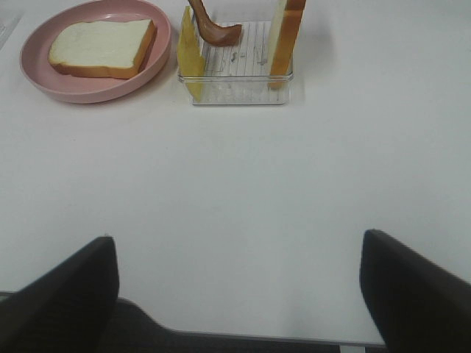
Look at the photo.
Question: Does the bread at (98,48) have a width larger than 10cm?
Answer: Yes

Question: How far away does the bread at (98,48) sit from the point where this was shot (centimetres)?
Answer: Somewhere near 49.0cm.

